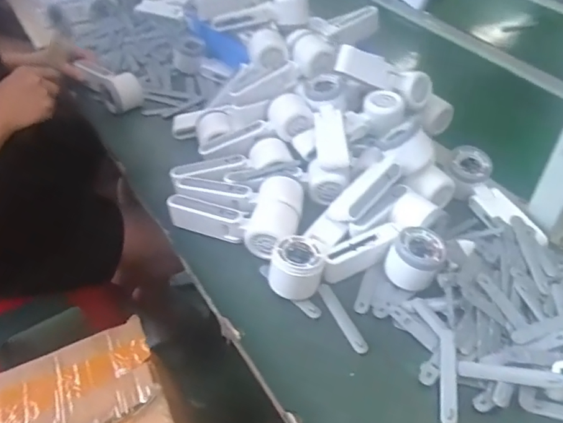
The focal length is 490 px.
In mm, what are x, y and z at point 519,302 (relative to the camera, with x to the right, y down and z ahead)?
(251, 95, 522)

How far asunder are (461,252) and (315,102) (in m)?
0.286

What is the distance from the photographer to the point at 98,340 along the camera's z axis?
2.426ft

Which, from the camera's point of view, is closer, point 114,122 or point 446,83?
point 114,122

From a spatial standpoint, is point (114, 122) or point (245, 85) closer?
point (245, 85)

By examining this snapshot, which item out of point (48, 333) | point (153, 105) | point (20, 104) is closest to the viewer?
point (20, 104)

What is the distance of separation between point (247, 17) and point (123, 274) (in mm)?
620

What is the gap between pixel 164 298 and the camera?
3.837 feet

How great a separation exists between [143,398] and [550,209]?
58.5 cm

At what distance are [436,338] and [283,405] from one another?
172mm

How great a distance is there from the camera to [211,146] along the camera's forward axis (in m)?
0.693

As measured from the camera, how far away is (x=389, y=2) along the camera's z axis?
1.136 meters

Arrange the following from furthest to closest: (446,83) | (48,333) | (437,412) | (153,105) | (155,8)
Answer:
(446,83)
(155,8)
(48,333)
(153,105)
(437,412)

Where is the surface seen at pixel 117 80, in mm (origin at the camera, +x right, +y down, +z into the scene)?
(-261, -208, 785)

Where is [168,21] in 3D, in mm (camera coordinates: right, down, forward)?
(-230, -387, 1009)

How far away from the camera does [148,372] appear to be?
70.3 cm

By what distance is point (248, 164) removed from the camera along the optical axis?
67.6cm

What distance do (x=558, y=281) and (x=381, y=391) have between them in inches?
9.39

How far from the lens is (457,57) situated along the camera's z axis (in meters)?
1.535

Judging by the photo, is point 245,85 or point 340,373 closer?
point 340,373

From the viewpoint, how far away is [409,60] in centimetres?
160.3

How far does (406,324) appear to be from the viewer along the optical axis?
528 millimetres

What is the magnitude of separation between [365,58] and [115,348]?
0.561 m
